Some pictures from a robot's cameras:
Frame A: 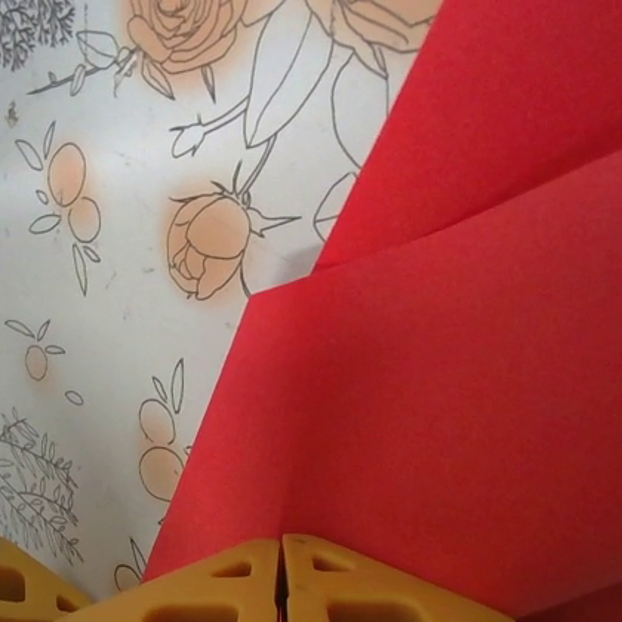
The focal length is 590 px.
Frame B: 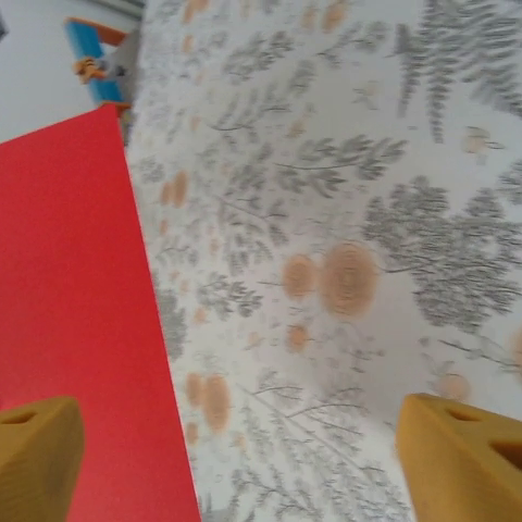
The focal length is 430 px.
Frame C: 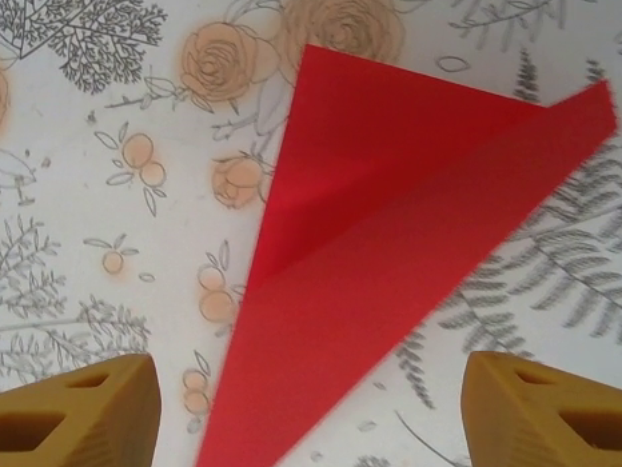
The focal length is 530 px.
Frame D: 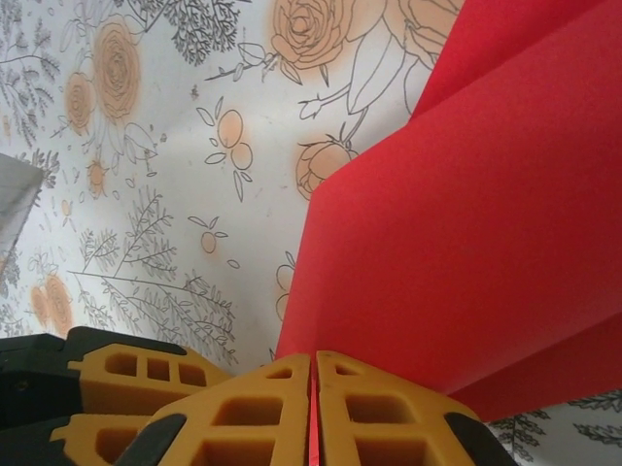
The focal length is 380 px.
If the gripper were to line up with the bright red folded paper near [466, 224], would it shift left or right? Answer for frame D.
Right for the bright red folded paper near [466, 224].
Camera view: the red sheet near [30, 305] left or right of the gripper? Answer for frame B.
From what I can see, left.
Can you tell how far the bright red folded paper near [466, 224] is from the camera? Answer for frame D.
66 millimeters.
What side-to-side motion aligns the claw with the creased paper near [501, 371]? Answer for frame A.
That's 25 millimeters right.
